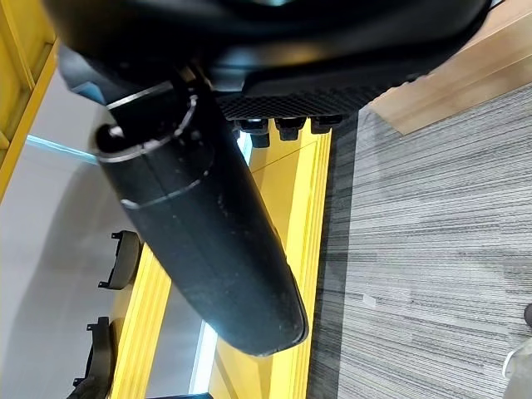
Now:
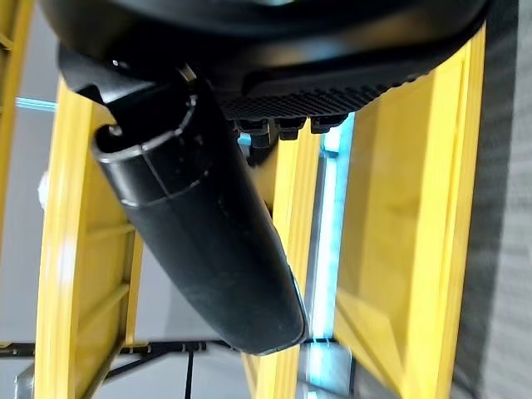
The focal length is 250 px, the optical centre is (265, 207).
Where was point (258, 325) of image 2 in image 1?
on the gripper
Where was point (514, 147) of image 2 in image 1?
[350, 215]
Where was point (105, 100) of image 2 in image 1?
on the gripper
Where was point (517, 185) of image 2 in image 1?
[351, 243]
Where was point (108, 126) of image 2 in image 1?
on the gripper
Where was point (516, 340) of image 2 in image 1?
[351, 375]
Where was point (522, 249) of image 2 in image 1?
[354, 294]
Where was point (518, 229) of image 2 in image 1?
[352, 278]
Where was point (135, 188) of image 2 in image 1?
on the gripper
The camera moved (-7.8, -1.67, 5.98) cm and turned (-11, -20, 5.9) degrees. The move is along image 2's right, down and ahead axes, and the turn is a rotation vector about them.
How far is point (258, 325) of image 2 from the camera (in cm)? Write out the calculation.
In image 1: it moves with the camera, so can't triangulate
Estimated depth: about 8.9 cm
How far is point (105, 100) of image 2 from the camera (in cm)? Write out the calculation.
In image 1: it moves with the camera, so can't triangulate
Estimated depth: about 5.2 cm
